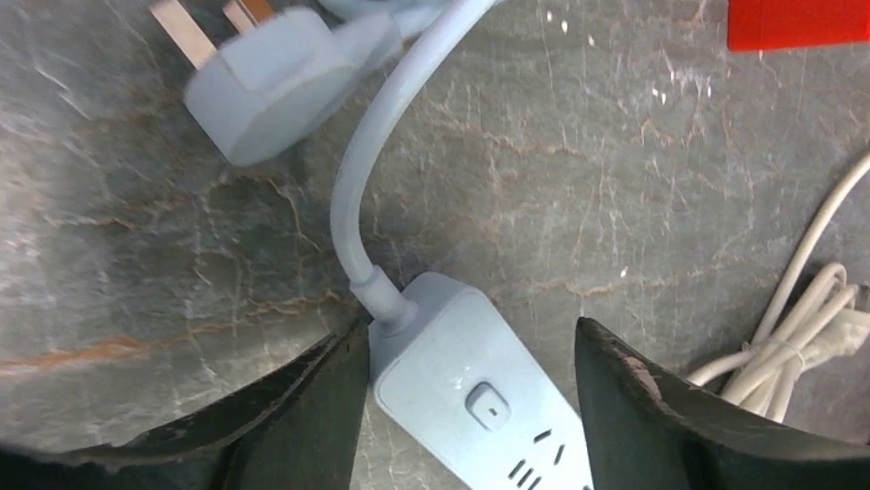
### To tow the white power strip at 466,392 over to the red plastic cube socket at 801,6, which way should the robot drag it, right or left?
right

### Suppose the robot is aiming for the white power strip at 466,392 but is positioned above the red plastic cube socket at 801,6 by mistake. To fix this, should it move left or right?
left

